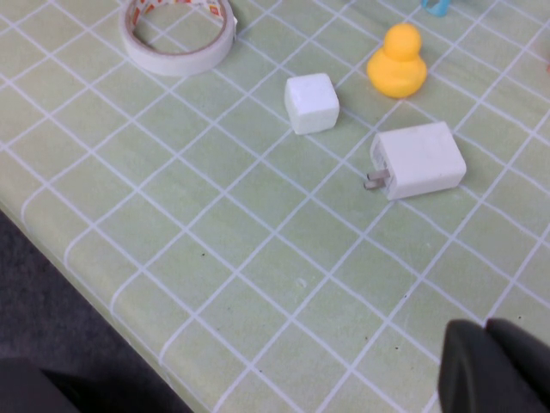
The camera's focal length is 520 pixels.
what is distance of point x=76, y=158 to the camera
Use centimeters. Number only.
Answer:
39.1
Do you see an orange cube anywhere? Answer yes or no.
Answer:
No.
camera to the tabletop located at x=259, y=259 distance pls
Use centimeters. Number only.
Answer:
36.1
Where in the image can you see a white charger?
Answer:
x=418, y=160
